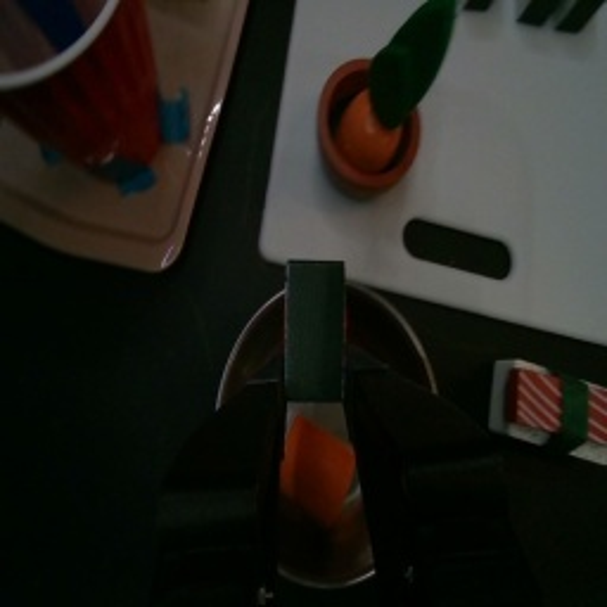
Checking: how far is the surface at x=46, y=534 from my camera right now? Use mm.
211 millimetres

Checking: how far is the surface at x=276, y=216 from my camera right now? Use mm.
243 millimetres

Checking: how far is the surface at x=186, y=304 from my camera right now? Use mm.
231 millimetres

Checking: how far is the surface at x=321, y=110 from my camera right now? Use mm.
225 millimetres

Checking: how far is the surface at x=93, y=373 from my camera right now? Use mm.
222 millimetres

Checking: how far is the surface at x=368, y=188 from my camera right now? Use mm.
225 millimetres

